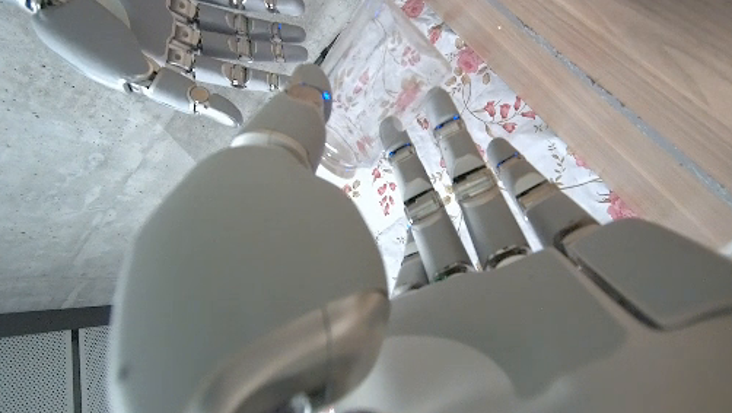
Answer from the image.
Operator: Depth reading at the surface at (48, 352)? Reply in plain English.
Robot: Close to 119.3 cm.
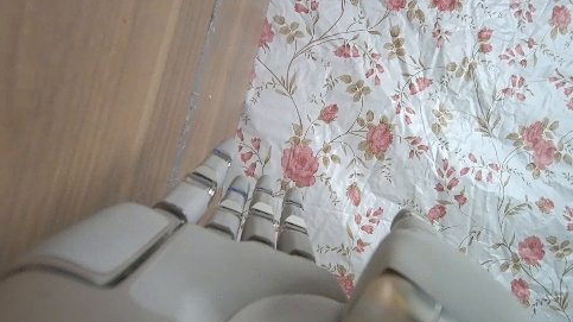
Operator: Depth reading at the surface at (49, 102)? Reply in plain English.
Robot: Close to 11.6 cm.
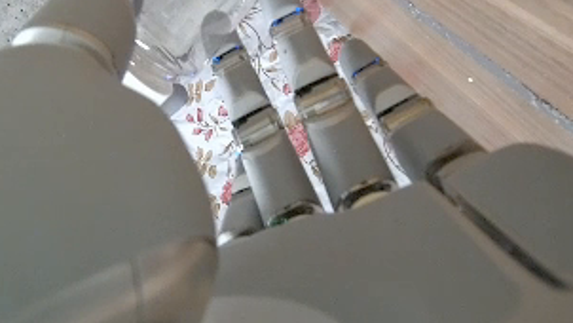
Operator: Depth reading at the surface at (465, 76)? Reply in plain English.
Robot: Close to 33.3 cm.
